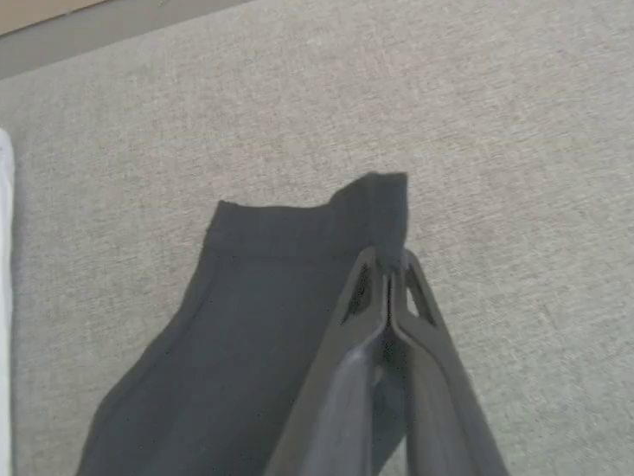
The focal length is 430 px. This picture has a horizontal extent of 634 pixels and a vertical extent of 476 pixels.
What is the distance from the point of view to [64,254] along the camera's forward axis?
0.558 ft

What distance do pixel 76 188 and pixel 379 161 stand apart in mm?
121

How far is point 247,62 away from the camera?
18.6cm

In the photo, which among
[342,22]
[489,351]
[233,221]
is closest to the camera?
[489,351]

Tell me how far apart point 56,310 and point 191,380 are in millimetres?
58

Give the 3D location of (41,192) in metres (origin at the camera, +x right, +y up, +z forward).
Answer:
(-0.109, 0.018, 0.181)

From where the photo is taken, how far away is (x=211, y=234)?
0.527 ft

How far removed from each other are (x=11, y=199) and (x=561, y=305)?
0.21 meters

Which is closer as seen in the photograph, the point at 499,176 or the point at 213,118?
the point at 499,176

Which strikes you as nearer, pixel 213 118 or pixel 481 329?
pixel 481 329

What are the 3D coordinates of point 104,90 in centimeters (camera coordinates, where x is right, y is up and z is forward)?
(-9.3, 6.5, 19.6)

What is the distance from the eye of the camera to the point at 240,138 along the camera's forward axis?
17.3 cm

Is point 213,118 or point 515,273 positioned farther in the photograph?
point 213,118

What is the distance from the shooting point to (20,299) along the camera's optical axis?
168 mm

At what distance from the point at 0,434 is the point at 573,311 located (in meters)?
0.20

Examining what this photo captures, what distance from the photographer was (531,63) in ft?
0.53

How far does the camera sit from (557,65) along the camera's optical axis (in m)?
0.16

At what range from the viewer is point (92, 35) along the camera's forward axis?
68.0 centimetres

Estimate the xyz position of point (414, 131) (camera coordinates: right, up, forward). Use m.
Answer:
(0.038, 0.041, 0.160)

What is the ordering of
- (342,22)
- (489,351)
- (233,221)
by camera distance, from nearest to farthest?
1. (489,351)
2. (233,221)
3. (342,22)

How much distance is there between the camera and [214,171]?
0.557 feet

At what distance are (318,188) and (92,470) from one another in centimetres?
11.7

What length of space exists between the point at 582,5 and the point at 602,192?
0.09 m
